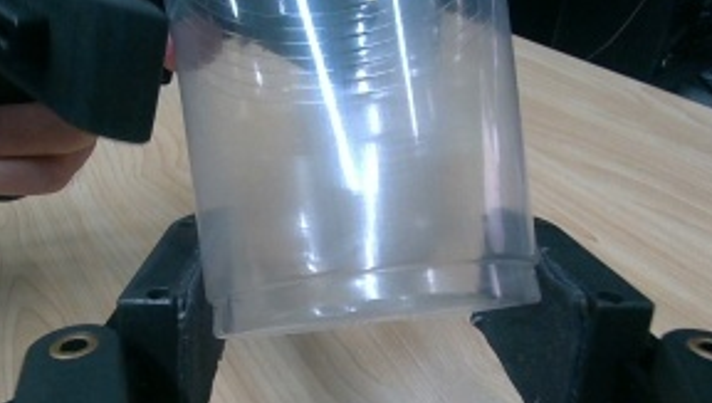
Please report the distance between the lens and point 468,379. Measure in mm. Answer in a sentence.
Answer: The range from the camera to point 468,379 is 236mm.
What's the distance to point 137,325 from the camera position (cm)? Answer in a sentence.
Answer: From where the picture was taken, point 137,325 is about 7.2cm away.
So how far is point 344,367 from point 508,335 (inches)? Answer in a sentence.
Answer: A string stretched from point 344,367 to point 508,335 would measure 6.0in.
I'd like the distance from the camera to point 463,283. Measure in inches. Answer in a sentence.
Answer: Point 463,283 appears at a camera distance of 3.0in.
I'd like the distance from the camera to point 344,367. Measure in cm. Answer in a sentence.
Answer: The camera is separated from point 344,367 by 24.0cm.
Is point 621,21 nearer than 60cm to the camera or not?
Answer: no
